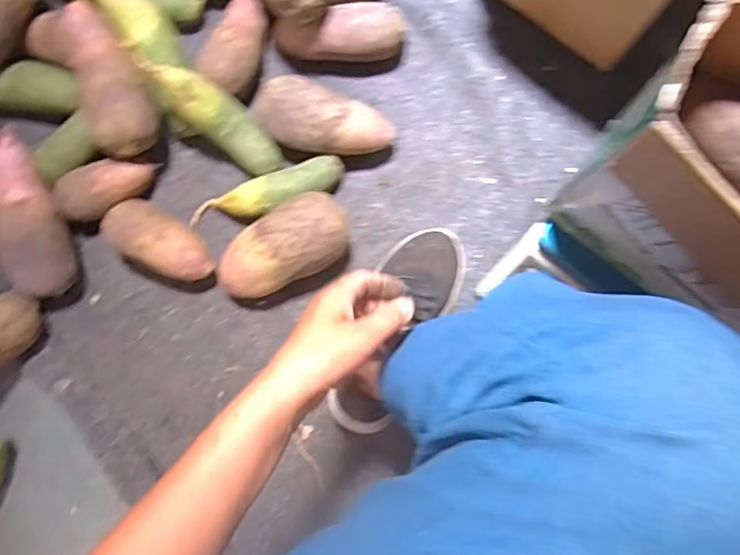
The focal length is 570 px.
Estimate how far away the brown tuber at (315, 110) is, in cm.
67.2
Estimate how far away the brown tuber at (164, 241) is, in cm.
67.7
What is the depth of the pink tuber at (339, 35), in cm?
66.8
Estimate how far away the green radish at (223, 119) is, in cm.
67.1
